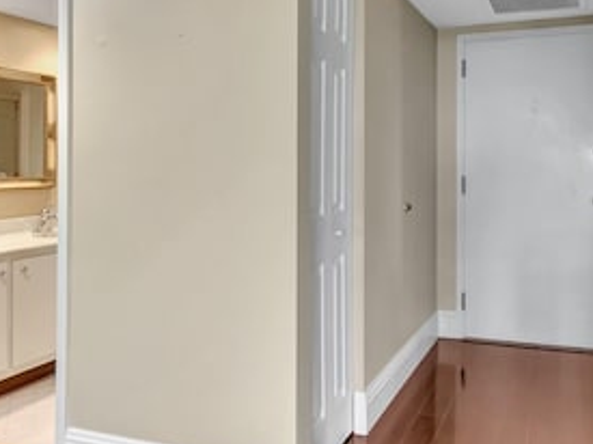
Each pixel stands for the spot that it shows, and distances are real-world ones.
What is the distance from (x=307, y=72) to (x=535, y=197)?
8.23 feet

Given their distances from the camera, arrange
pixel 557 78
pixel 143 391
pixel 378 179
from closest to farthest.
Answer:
pixel 143 391
pixel 378 179
pixel 557 78

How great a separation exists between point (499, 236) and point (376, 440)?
1.91 m

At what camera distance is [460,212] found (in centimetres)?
429

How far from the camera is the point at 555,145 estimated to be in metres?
3.99

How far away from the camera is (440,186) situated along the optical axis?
433cm

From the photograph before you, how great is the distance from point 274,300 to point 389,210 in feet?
3.99

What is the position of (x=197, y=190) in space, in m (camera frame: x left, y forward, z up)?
(0.36, 2.27, 0.12)

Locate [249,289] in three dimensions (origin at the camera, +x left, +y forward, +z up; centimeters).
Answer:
(16, 222, -23)

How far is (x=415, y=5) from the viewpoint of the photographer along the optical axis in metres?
3.53

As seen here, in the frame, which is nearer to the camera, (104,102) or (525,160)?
(104,102)

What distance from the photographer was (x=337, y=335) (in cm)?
270

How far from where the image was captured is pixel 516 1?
339 centimetres

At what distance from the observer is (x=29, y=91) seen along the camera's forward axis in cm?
410

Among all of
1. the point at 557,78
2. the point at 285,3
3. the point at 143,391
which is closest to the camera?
the point at 285,3

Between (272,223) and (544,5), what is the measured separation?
2.39m

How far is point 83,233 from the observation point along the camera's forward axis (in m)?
2.49

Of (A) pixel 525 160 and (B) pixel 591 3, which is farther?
(A) pixel 525 160

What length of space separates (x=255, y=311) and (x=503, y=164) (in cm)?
258

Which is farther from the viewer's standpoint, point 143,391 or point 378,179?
point 378,179

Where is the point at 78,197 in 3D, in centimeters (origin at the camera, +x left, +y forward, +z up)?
(85, 249, 11)

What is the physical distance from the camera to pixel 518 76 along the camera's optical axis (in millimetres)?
4026

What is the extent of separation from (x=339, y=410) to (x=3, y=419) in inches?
67.9
